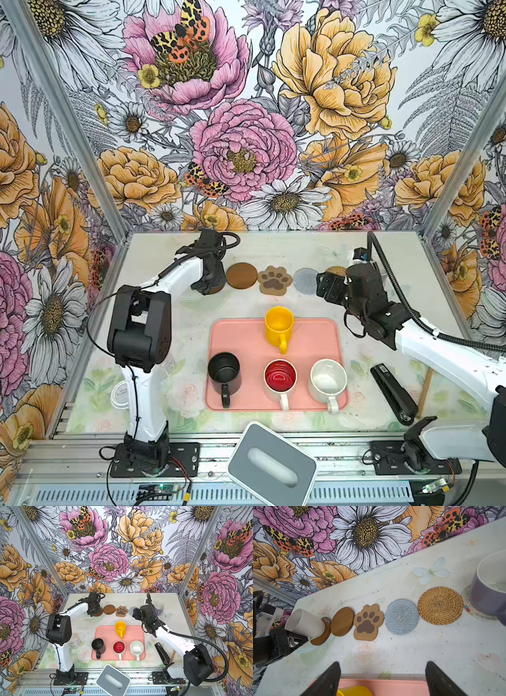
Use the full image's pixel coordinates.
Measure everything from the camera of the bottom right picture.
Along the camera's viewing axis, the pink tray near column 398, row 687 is 231 millimeters out.
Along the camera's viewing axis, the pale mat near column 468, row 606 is 246 millimeters out.
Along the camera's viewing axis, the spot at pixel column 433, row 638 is 251 millimeters out.
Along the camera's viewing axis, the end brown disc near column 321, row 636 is 415 millimeters out.
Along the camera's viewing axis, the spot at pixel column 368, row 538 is 412 millimeters out.
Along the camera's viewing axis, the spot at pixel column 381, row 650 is 293 millimeters out.
